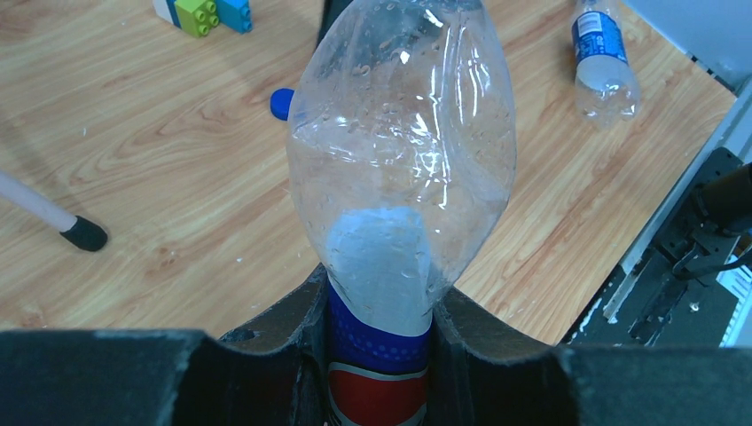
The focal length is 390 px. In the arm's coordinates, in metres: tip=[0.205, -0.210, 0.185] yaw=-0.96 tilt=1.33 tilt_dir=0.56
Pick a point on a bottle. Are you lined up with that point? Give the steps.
Bottle: at (403, 148)
Spot straight below the gripper: (379, 261)
Error right in the picture ≈ -0.011 m (measured in the arm's xy plane; from this camera angle, the point appears right of the landing spot)
Error up in the picture ≈ -0.005 m (measured in the arm's xy plane; from this camera angle, the point appears above the landing spot)
Picture right, in the arm's axes = (cos(yaw), sin(yaw)) = (cos(-0.96), sin(-0.96)) = (0.574, -0.819)
Picture up, in the arm's axes = (-sin(yaw), cos(yaw)) = (0.819, 0.574)
Move = error right × picture right + error up × picture up = -0.011 × (0.574, -0.819) + (-0.005) × (0.819, 0.574) = (-0.010, 0.006) m
Target = tip + move = (0.205, -0.210) + (-0.010, 0.006) = (0.195, -0.204) m
Length of the move = √((-0.010)² + 0.006²) = 0.012 m
Lined up (within 0.02 m)? 0.012 < 0.02, so yes
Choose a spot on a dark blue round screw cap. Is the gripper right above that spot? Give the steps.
Dark blue round screw cap: at (280, 99)
Spot straight below the gripper: (379, 261)
Error right in the picture ≈ -0.067 m
Error up in the picture ≈ 0.204 m
Picture right, in the arm's axes = (cos(yaw), sin(yaw)) = (cos(-0.96), sin(-0.96)) = (0.574, -0.819)
Picture up, in the arm's axes = (-sin(yaw), cos(yaw)) = (0.819, 0.574)
Move = error right × picture right + error up × picture up = -0.067 × (0.574, -0.819) + 0.204 × (0.819, 0.574) = (0.129, 0.172) m
Target = tip + move = (0.205, -0.210) + (0.129, 0.172) = (0.334, -0.038) m
Length of the move = √(0.129² + 0.172²) = 0.215 m
Lined up (within 0.02 m)? 0.215 ≥ 0.02, so no
